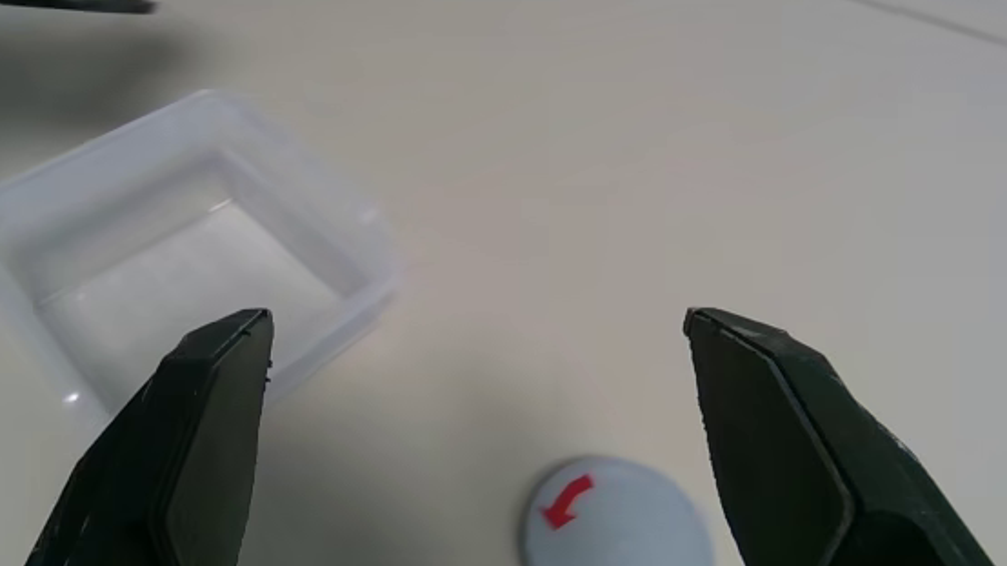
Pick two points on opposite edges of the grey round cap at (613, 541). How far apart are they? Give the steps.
True span ≈ 5.0 cm
Endpoints: (518, 539), (711, 544)
Span in pixels = √((711 − 518)² + (544 − 539)²) = 193 px
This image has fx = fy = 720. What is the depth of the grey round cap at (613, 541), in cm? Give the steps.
Distance = focal length × true span ÷ span in pixels = 720 × 5.0 ÷ 193 = 18.7 cm
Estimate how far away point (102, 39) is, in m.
0.38
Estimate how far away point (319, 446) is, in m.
0.21
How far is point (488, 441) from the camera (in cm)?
21.2
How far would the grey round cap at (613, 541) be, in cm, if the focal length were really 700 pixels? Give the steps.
Distance = focal length × true span ÷ span in pixels = 700 × 5.0 ÷ 193 = 18.1 cm
